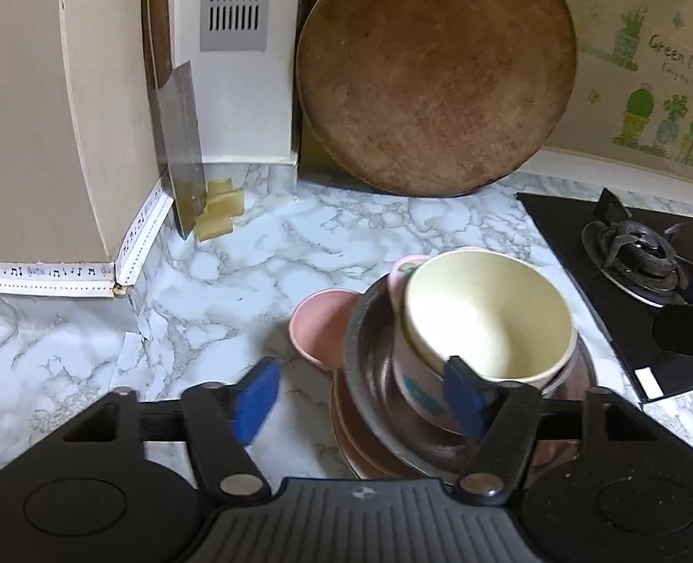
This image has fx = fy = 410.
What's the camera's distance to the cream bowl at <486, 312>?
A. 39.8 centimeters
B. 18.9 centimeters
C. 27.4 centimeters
C
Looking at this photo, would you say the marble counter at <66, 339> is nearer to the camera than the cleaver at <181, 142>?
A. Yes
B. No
A
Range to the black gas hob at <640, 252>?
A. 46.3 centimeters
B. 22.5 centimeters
A
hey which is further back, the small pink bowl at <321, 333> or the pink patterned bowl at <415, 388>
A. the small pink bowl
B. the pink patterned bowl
A
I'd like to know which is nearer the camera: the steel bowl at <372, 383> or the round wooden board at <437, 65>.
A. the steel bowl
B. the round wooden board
A
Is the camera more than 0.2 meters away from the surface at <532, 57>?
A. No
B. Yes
B
